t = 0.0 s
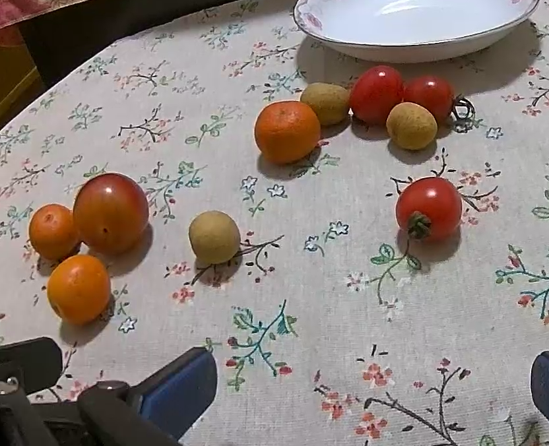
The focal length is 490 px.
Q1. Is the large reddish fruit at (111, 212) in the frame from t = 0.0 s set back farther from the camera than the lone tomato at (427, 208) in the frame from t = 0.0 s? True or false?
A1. True

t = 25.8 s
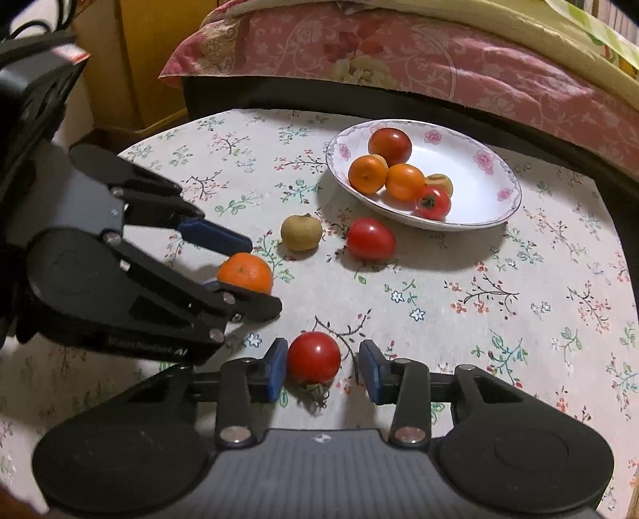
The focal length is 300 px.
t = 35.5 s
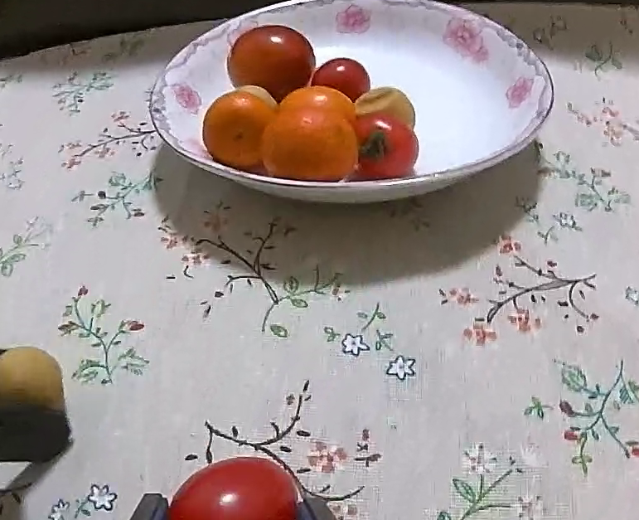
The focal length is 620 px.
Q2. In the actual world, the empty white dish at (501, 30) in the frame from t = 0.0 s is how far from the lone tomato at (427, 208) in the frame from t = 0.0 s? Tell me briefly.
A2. Around 14.7 cm.

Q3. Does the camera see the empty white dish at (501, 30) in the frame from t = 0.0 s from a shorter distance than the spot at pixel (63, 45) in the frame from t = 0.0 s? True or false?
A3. True

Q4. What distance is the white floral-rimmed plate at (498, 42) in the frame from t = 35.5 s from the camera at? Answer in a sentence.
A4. That's 29.6 cm.

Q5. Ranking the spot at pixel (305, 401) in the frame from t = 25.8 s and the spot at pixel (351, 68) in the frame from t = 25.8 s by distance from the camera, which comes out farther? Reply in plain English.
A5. The spot at pixel (351, 68) in the frame from t = 25.8 s, I'd say.

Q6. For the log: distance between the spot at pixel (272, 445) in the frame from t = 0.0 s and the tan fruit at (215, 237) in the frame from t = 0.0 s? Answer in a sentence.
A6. It's about 9.8 cm.

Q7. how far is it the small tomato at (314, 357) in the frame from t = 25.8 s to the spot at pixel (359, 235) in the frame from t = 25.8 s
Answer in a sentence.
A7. I get 9.6 cm.

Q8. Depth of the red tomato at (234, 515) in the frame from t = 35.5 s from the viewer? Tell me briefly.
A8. 12.4 cm from the camera.

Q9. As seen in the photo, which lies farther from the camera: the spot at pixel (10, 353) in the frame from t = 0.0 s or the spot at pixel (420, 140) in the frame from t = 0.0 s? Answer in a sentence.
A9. The farther one is the spot at pixel (420, 140) in the frame from t = 0.0 s.

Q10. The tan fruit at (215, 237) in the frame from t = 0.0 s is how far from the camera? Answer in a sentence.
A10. Its depth is about 22.7 cm.

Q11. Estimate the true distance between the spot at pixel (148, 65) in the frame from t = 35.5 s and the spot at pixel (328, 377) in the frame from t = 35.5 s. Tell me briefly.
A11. Around 26.1 cm, point to point.

